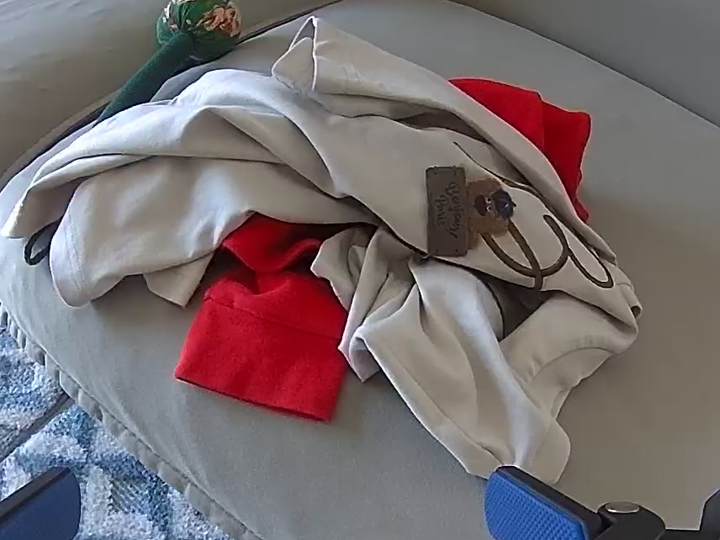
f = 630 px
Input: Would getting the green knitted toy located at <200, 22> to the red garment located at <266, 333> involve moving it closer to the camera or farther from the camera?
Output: closer
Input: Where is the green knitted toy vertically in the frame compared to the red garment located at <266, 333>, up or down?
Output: up
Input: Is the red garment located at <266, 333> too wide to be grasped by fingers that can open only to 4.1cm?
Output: Yes
